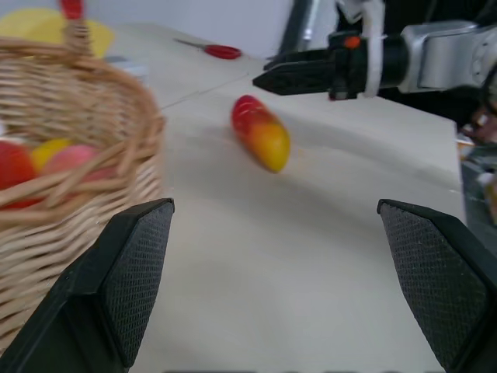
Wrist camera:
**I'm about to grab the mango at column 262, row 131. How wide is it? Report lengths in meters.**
I'd estimate 0.05 m.

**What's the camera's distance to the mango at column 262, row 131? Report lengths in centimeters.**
Close to 32 cm.

